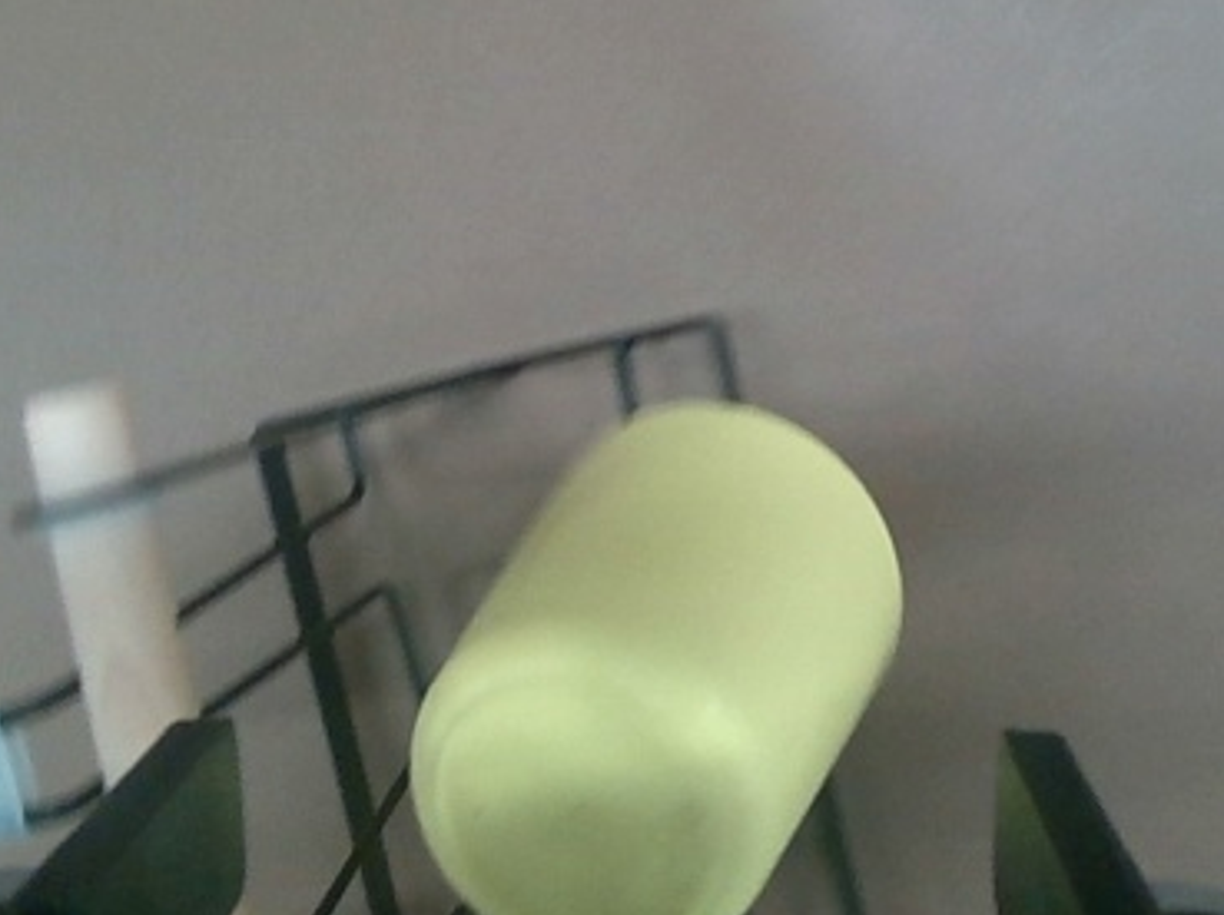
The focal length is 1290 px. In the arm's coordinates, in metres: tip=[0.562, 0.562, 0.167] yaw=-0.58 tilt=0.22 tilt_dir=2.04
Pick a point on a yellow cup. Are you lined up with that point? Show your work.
Yellow cup: at (665, 668)
Spot straight below the gripper: (637, 746)
Error right in the picture ≈ 0.003 m
Error up in the picture ≈ 0.009 m
Picture right, in the arm's axes = (cos(yaw), sin(yaw)) = (cos(-0.58), sin(-0.58)) = (0.836, -0.548)
Picture up, in the arm's axes = (-sin(yaw), cos(yaw)) = (0.548, 0.836)
Move = error right × picture right + error up × picture up = 0.003 × (0.836, -0.548) + 0.009 × (0.548, 0.836) = (0.007, 0.006) m
New position = tip + move = (0.562, 0.562) + (0.007, 0.006) = (0.569, 0.568) m
Length of the move = √(0.007² + 0.006²) = 0.009 m
Lined up (within 0.02 m)? 0.009 < 0.02, so yes
